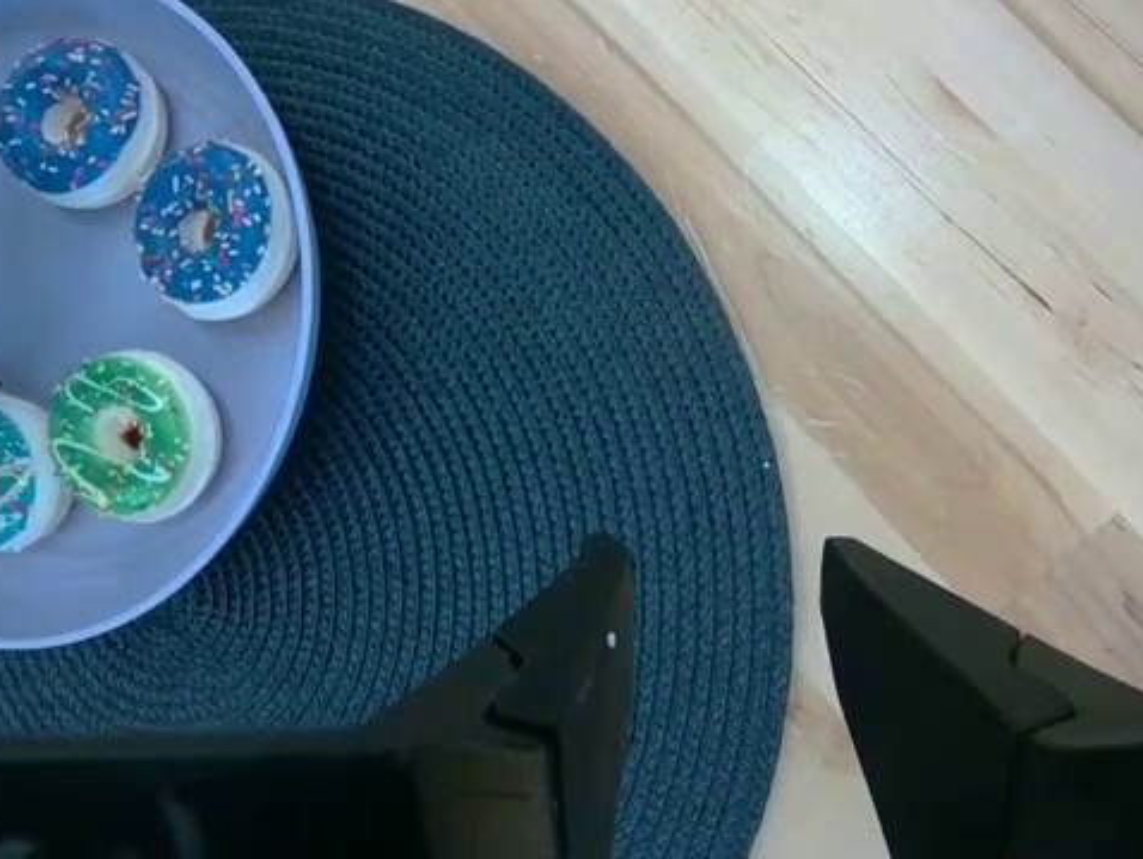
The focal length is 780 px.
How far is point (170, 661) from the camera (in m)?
0.233
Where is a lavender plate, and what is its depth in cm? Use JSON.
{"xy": [17, 264], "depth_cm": 24.0}
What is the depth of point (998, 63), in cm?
19.7
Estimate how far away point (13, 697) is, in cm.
24.2
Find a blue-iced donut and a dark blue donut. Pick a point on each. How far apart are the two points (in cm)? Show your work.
Blue-iced donut: pixel (82, 120), depth ≈ 22.3 cm
Dark blue donut: pixel (75, 68), depth ≈ 22.4 cm
Gap across the image ≈ 1.6 cm
Depth gap = 22.4 − 22.3 = 0.1 cm
Total distance = √(gap across the image² + depth gap²) = √(1.6² + 0.1²) = 1.6 cm
